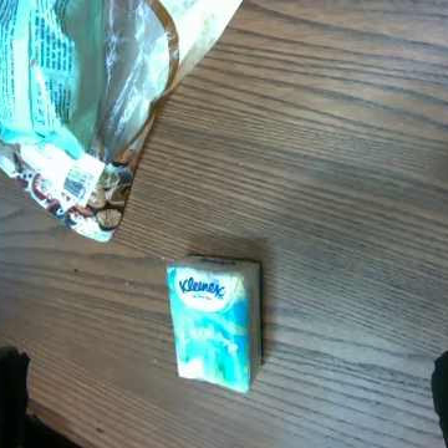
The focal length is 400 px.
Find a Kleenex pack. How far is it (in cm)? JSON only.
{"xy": [213, 325], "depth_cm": 23.4}
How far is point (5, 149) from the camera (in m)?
0.255
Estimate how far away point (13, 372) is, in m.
0.089
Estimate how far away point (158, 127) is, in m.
0.250
